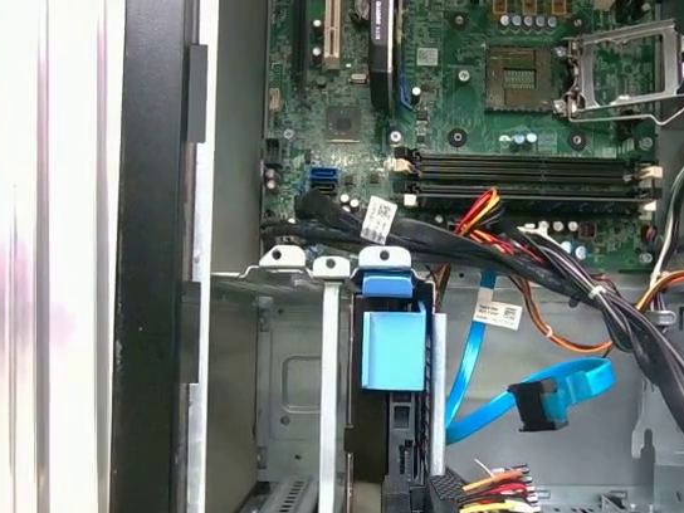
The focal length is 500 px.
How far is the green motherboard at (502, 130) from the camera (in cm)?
31.5
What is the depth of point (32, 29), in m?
0.331
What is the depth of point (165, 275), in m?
0.152
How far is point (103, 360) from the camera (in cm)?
32.8
